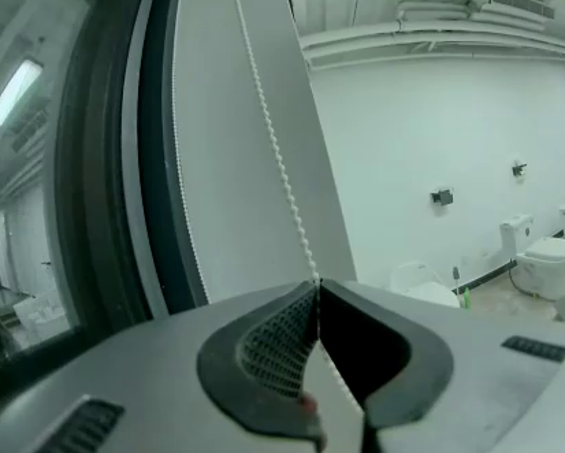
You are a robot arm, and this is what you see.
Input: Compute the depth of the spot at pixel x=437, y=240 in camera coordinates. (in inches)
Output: 64.5 in.
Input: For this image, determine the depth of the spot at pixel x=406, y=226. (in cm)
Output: 167.5 cm.
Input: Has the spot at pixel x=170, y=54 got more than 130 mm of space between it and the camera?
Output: Yes.
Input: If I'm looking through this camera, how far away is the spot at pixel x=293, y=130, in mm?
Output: 274 mm.
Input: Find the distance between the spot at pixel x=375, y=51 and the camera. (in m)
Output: 1.420 m.
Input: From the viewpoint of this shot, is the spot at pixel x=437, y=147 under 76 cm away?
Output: No.
